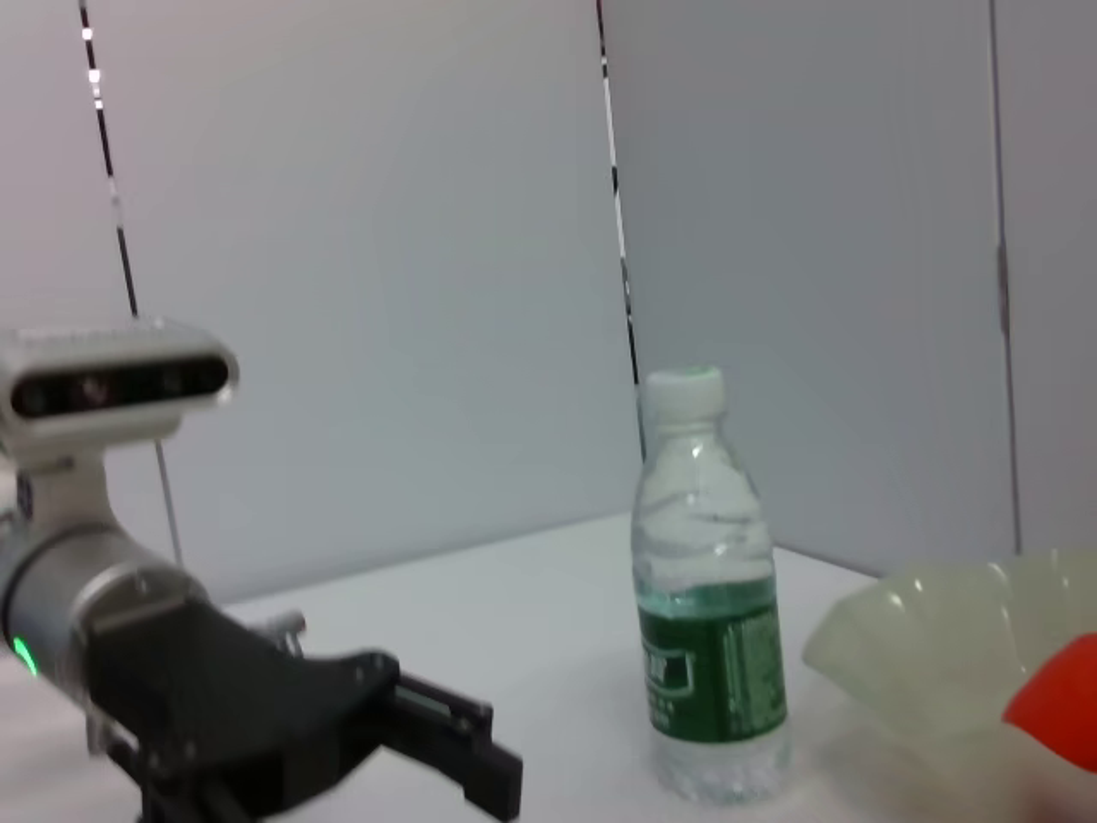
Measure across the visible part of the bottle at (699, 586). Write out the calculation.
Physical span: about 5.8 cm
Edge pixels: (634, 593), (775, 579)
Apparent span = sqrt((775 - 634)^2 + (593 - 579)^2) = 142 px
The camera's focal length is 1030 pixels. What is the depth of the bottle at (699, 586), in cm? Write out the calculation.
Distance = focal length * physical span / apparent span = 1030 * 5.8 / 142 = 42.1 cm
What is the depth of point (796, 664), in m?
0.571
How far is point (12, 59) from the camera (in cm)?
72.1
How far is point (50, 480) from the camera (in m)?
0.392
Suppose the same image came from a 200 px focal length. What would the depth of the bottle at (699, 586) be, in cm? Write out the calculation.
Distance = focal length * physical span / apparent span = 200 * 5.8 / 142 = 8.2 cm
